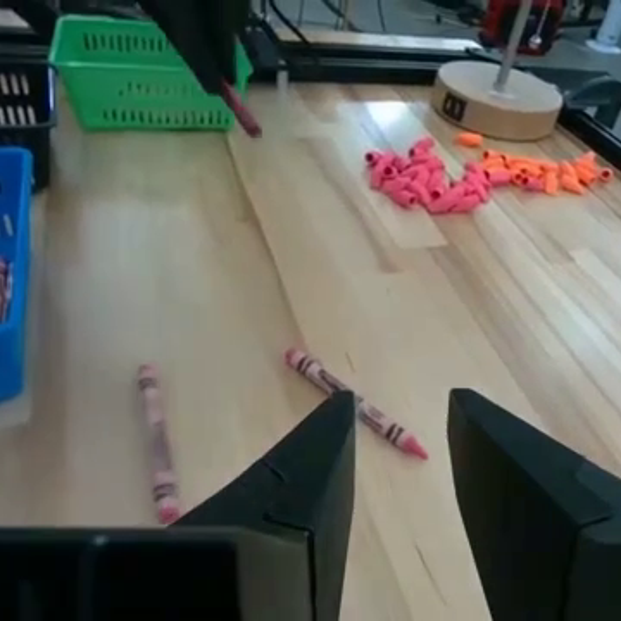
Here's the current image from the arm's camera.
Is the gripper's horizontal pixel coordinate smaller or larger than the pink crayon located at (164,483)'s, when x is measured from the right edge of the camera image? Smaller.
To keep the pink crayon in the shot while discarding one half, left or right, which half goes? Right.
